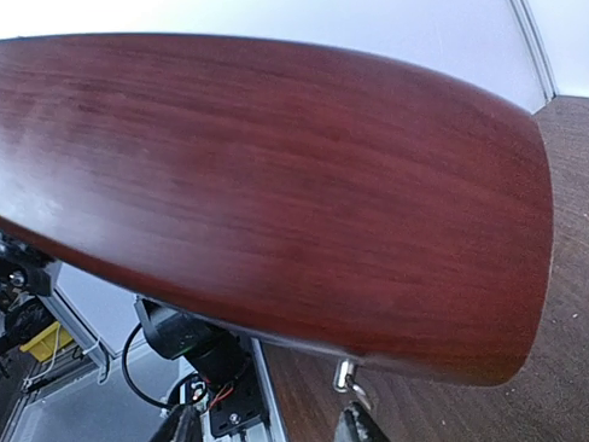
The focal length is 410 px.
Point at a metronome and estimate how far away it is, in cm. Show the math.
Location: (231, 180)
Endpoints: (187, 309), (260, 39)
Size in pixels = sqrt((260 - 187)^2 + (309 - 39)^2) = 280 px
Real size: about 6.1 cm
Distance = focal length * real size / size in pixels = 410 * 6.1 / 280 = 8.9 cm
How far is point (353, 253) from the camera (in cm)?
7.7
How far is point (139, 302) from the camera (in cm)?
42.9
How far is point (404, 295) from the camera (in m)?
0.077
